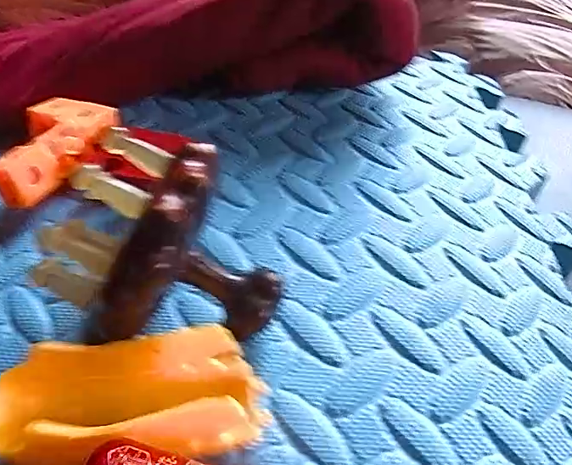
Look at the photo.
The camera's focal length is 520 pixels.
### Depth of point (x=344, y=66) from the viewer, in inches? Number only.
10.2

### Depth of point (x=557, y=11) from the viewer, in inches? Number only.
17.6

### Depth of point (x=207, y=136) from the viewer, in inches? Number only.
9.5

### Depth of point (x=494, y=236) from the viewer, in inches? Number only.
8.1

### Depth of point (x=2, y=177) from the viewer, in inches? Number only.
7.4

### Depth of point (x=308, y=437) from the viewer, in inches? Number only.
5.3

